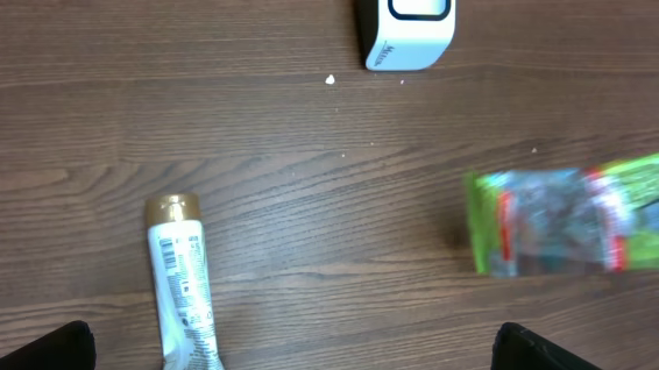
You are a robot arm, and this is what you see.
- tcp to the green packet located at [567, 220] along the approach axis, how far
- About 7.5 in
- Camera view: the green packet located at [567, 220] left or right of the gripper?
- Right
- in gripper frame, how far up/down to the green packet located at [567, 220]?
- 2.5 in down
